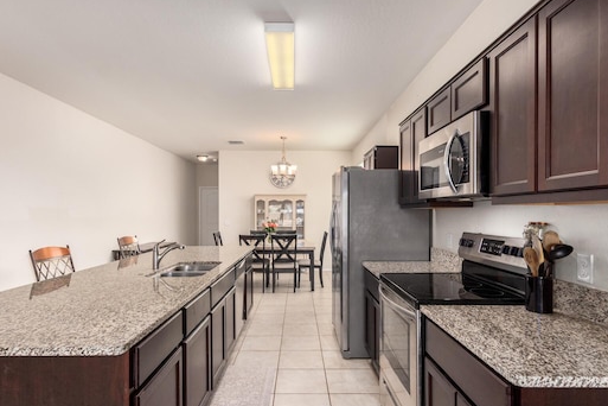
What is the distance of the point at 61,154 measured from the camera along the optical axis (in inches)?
164

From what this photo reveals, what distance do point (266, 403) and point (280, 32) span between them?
256 centimetres

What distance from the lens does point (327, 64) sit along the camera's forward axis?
3176 millimetres

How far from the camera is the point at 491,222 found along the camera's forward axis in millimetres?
2221

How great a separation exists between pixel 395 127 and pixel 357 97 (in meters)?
0.59

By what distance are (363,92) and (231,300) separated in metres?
2.61

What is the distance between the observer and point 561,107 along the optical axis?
1.23 m

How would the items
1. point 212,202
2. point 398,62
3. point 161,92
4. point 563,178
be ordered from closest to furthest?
point 563,178 < point 398,62 < point 161,92 < point 212,202

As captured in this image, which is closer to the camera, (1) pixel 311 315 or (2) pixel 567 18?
(2) pixel 567 18

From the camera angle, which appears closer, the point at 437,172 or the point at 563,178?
the point at 563,178

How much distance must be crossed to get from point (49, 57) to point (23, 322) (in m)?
2.58

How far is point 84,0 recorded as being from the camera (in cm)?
217

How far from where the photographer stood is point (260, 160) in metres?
7.63

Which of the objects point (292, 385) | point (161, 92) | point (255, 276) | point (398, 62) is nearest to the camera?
point (292, 385)

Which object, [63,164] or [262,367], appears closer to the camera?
[262,367]

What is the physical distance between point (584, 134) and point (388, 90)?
9.69ft

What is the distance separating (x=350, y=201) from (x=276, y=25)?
59.6 inches

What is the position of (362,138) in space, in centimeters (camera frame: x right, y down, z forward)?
(105, -117, 641)

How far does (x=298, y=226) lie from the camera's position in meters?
7.54

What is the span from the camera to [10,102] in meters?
3.39

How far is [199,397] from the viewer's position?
2019 millimetres

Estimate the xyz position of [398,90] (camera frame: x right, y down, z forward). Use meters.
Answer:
(1.03, -1.22, 3.89)

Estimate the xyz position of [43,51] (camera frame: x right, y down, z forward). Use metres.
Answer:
(-2.15, -1.24, 2.84)
